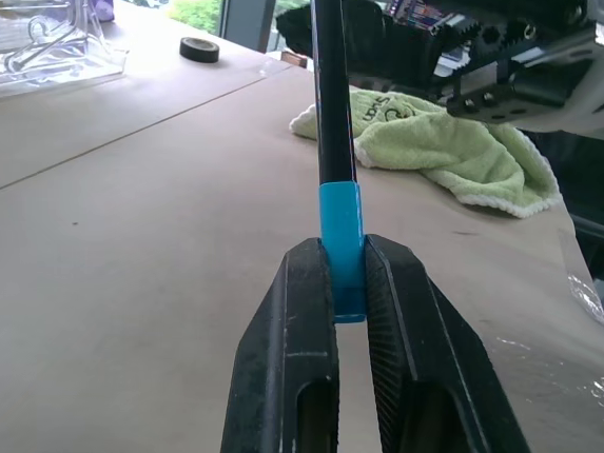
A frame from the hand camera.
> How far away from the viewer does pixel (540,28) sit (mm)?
Roughly 129 millimetres.
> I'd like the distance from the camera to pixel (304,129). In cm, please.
Roughly 41.2 centimetres.
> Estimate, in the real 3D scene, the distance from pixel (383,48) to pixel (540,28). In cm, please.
Roughly 5.9 centimetres.
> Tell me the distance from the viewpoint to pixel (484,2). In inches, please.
Roughly 4.7 inches.
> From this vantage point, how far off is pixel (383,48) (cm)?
Roughly 17.0 centimetres.
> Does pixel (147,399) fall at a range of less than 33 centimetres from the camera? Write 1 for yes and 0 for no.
1
